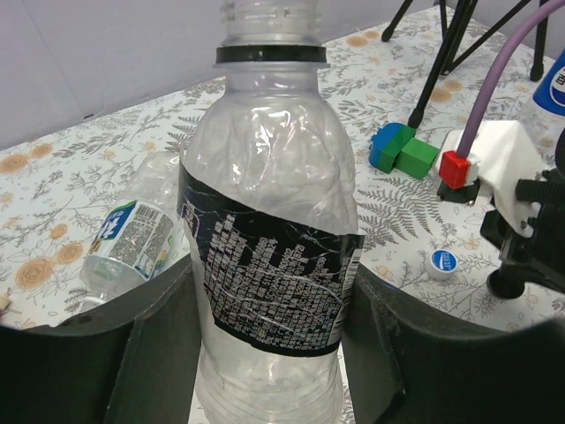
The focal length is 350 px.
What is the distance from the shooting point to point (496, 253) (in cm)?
37.9

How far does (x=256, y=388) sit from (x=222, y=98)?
0.299 ft

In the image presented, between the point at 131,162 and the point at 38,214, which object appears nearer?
the point at 38,214

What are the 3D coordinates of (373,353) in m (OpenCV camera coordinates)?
(0.025, 0.035, 0.087)

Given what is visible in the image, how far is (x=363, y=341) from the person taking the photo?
9.7 centimetres

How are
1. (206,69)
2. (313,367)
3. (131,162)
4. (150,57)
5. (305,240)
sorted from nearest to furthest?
1. (305,240)
2. (313,367)
3. (131,162)
4. (150,57)
5. (206,69)

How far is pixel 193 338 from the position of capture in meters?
0.117

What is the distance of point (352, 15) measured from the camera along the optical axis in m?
0.675

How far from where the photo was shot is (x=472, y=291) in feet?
1.163

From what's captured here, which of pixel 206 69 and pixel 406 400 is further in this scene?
pixel 206 69

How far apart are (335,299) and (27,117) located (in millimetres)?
579

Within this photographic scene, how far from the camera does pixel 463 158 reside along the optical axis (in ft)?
0.717

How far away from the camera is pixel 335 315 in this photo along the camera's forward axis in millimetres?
107

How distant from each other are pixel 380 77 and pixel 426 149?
0.704 ft

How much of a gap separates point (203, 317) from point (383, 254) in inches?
12.04

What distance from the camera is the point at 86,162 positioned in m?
0.485

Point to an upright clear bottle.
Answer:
(269, 221)

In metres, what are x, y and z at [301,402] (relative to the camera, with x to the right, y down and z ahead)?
(0.009, 0.063, 0.116)
